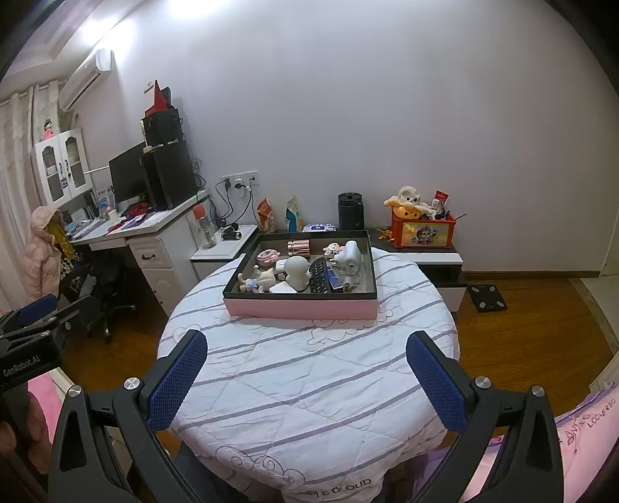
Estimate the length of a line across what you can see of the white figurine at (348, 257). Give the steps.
Physical size ≈ 6.5 cm
Edges: (344, 268), (356, 242)
Apparent size = √((356 - 344)² + (268 - 242)²) = 29 px
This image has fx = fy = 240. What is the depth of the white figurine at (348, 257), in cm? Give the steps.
Depth = focal length · physical size / apparent size = 240 · 6.5 / 29 = 53.8 cm
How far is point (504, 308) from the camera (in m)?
1.147
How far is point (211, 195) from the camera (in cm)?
146.2
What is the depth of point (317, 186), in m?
1.331
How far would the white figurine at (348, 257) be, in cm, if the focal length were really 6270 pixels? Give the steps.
Depth = focal length · physical size / apparent size = 6270 · 6.5 / 29 = 1405.3 cm
